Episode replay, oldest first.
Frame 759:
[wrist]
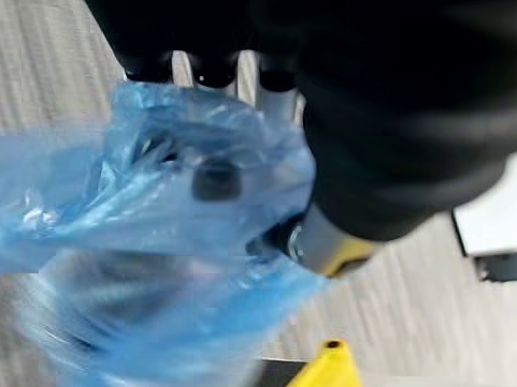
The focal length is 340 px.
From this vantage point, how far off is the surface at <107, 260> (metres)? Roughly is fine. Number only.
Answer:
0.13
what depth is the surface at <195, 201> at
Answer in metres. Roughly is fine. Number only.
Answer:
0.11
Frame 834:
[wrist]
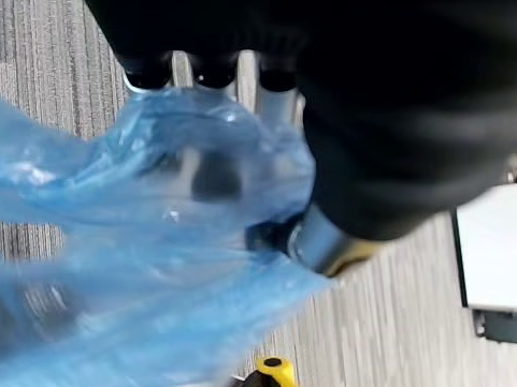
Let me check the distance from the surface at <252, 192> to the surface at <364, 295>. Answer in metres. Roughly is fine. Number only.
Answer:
1.17
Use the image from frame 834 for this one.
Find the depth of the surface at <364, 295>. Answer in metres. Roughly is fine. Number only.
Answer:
1.16
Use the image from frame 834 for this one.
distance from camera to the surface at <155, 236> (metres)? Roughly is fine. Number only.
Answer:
0.13
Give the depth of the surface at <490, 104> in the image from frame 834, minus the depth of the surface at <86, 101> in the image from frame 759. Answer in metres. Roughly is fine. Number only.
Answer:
-0.61
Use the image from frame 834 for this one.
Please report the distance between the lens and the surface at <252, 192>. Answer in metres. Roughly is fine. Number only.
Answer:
0.12
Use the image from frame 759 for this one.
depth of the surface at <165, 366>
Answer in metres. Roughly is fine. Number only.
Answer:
0.13
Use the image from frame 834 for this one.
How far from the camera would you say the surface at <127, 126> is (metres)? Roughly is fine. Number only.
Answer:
0.14
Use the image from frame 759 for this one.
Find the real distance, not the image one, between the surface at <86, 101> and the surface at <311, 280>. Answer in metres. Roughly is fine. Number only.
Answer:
0.67
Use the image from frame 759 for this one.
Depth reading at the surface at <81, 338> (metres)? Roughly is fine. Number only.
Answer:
0.13
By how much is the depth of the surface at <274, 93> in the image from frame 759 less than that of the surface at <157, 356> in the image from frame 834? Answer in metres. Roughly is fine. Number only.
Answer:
0.02
